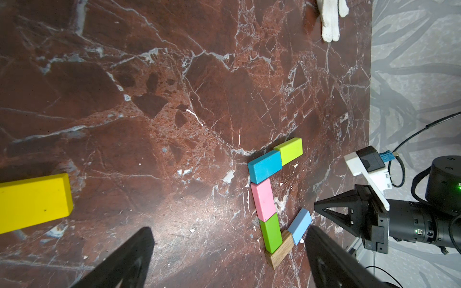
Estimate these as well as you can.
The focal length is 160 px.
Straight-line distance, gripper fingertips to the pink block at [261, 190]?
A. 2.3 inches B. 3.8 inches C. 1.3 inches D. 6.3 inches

D

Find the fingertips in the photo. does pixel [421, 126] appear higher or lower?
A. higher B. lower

A

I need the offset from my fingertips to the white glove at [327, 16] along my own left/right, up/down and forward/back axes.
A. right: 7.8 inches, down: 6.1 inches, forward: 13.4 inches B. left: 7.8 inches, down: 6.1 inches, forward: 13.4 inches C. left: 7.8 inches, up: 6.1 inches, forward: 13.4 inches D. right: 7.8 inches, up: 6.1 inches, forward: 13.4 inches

D

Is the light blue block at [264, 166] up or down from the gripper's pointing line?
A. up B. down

B

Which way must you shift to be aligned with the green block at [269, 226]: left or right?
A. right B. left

A

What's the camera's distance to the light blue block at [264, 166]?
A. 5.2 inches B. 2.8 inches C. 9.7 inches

C

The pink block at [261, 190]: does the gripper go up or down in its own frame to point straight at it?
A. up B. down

B

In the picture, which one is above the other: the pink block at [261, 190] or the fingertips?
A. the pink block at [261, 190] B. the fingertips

A

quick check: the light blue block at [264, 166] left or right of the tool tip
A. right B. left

A

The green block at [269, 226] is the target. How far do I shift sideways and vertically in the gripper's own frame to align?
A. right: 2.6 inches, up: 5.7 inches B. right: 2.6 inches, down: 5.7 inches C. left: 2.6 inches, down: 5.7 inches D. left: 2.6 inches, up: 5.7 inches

B

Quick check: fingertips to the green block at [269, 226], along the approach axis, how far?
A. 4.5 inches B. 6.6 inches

A

